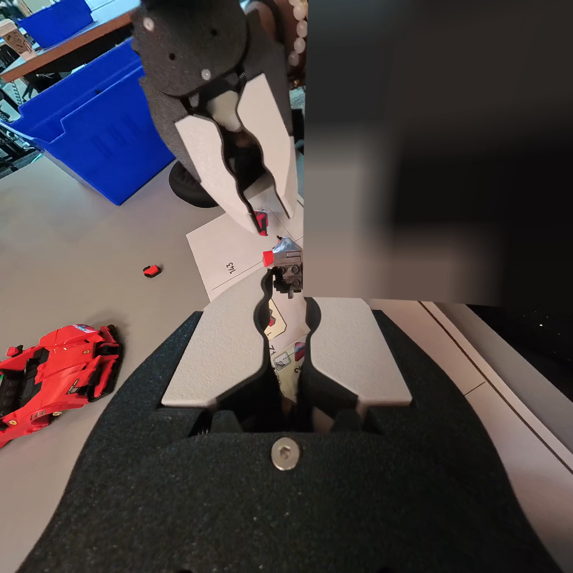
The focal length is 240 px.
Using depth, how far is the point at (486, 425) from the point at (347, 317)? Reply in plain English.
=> roughly 0.096 metres
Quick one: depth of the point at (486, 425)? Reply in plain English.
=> Maybe 0.117 metres.
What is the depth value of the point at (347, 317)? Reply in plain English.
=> About 0.091 metres.
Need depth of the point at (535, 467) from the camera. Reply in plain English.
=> It's 0.107 metres away.
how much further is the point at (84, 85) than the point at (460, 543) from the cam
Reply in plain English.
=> Estimated 0.356 metres.
